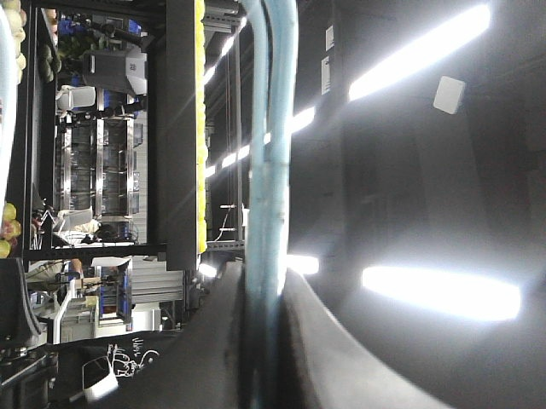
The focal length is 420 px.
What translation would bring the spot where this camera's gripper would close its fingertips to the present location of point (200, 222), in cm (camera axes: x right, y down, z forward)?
(-21.9, 10.0, 135.8)

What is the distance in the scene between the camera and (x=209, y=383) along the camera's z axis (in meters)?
0.065

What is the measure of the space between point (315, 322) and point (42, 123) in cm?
246.3

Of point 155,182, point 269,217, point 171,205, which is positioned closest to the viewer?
point 269,217

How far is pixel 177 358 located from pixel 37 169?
7.746 ft

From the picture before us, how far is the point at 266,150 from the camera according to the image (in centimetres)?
11.1

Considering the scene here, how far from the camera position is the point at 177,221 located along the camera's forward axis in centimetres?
150.5

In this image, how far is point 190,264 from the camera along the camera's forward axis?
1455mm

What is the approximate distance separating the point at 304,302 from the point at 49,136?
2.494 metres

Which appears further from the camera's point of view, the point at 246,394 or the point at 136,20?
the point at 136,20

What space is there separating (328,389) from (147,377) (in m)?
0.028

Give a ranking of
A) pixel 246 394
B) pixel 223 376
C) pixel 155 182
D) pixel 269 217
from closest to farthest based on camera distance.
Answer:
pixel 223 376 → pixel 246 394 → pixel 269 217 → pixel 155 182

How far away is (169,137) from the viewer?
4.930 feet

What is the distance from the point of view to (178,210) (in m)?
1.504

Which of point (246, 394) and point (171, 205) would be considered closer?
point (246, 394)

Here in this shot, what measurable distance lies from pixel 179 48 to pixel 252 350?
1552mm

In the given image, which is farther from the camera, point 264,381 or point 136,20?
point 136,20

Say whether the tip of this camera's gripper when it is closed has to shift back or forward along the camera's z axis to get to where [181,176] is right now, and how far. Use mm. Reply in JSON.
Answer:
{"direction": "forward", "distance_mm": 1390}

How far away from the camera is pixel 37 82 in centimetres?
217.6

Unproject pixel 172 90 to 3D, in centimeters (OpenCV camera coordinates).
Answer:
(-32.5, -34.3, 151.6)

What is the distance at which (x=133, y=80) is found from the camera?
2995 mm

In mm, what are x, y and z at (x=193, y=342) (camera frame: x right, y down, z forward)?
(-13, 29, 78)

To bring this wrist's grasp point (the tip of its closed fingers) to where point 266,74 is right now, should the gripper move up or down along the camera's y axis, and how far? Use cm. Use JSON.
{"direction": "up", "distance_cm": 5.7}

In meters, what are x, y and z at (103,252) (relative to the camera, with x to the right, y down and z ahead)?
(-0.635, 0.266, 1.685)

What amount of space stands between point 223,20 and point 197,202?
97.8 cm

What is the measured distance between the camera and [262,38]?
0.105m

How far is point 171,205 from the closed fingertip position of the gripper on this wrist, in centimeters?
141.9
